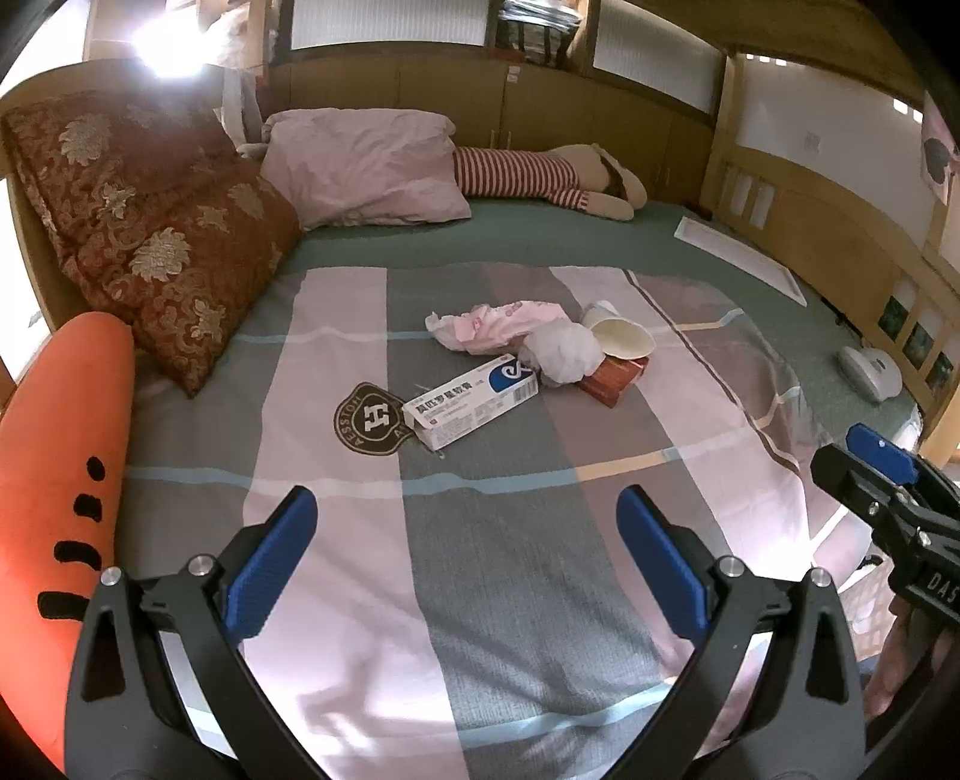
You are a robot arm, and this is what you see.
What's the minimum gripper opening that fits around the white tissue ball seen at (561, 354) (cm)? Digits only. 7.1
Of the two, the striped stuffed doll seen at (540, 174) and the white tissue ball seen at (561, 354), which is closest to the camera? white tissue ball
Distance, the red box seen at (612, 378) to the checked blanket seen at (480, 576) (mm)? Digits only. 243
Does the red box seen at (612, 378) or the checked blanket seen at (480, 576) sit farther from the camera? red box
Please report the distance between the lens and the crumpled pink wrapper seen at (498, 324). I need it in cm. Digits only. 38.3
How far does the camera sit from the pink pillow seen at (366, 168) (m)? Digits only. 0.678
